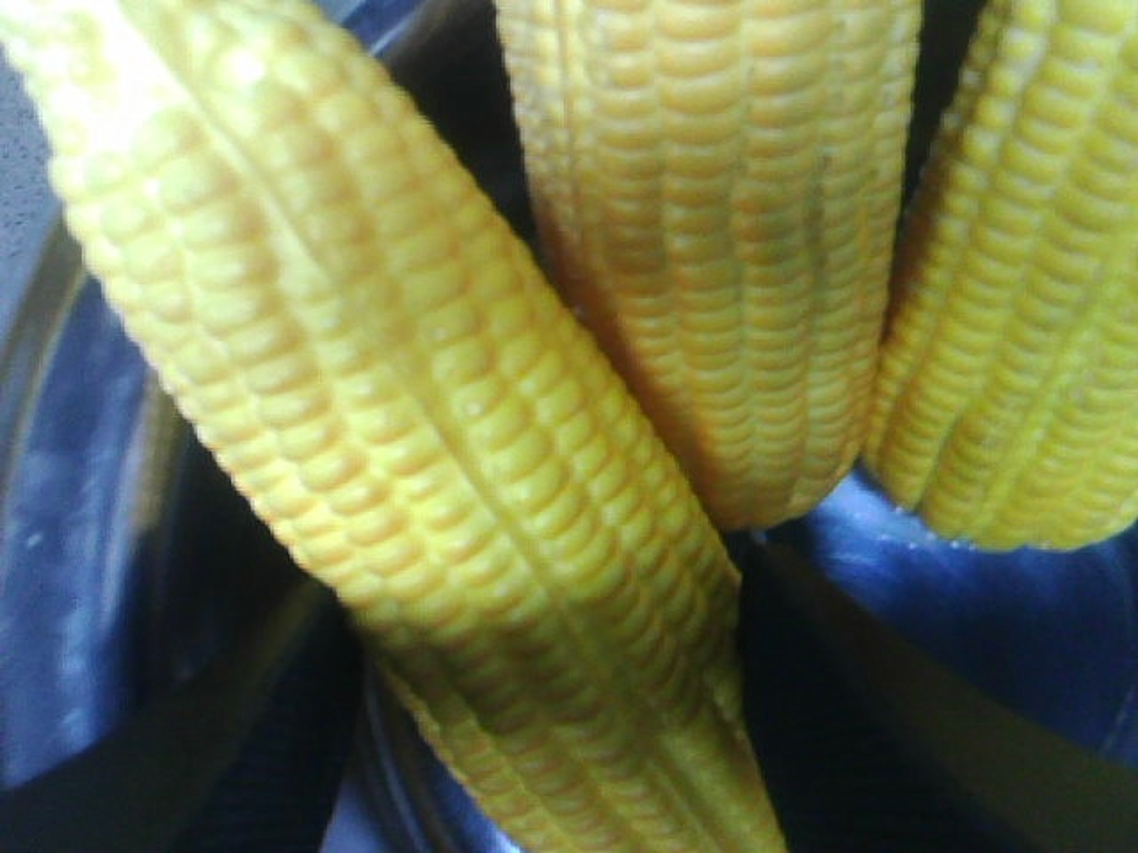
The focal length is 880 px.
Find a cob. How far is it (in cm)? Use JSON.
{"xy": [374, 356], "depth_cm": 8.6}
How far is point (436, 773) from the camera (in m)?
0.15
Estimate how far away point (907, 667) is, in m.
0.09
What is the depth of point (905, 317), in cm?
12.9
